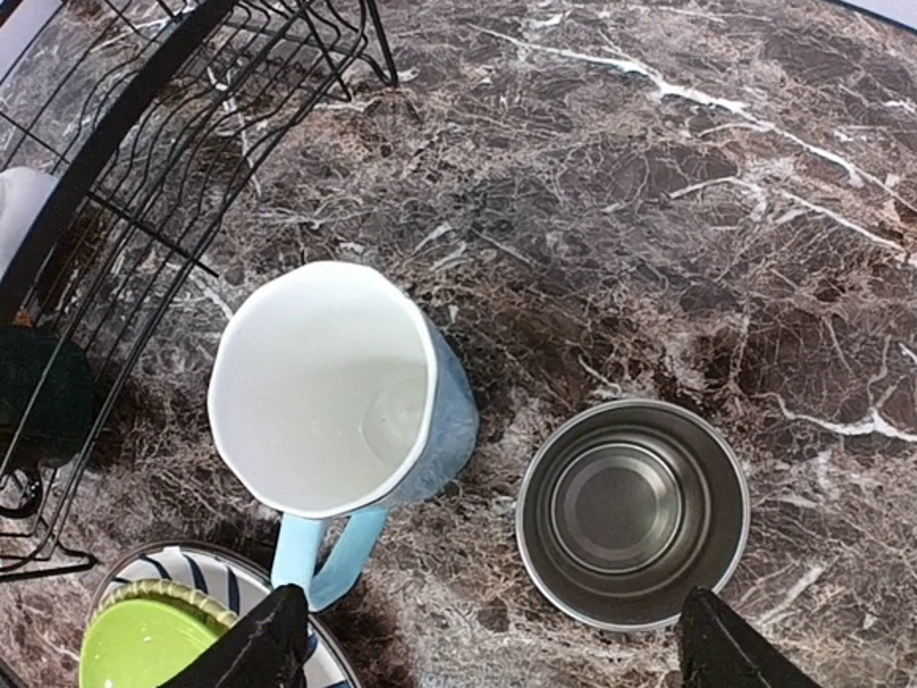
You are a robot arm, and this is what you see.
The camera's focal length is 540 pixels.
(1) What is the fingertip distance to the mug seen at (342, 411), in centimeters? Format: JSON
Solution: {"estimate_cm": 16.8}
